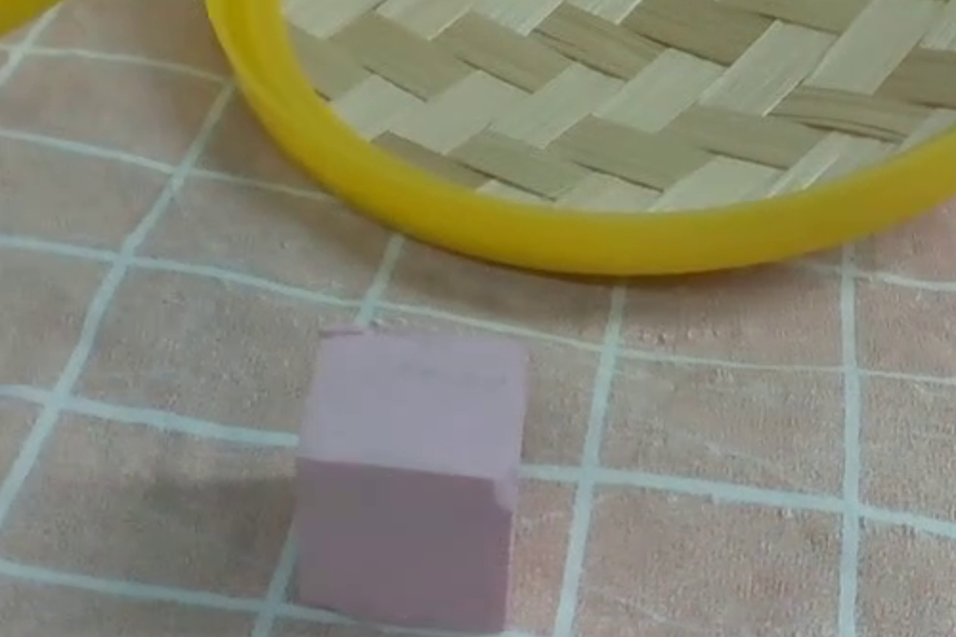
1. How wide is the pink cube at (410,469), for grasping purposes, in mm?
33
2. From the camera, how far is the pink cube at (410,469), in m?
0.264
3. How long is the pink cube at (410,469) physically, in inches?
1.9
